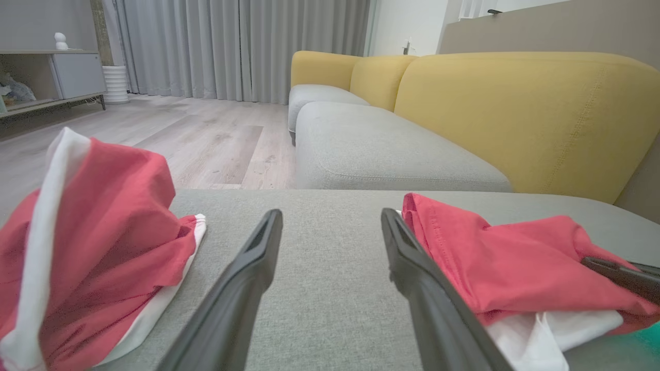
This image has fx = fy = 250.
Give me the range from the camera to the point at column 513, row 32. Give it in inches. ~42.4 inches
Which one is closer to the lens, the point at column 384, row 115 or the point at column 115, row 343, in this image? The point at column 115, row 343
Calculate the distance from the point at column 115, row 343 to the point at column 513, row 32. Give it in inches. ~61.5 inches
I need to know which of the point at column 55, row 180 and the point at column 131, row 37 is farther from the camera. The point at column 131, row 37
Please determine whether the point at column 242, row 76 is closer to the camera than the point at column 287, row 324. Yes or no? No
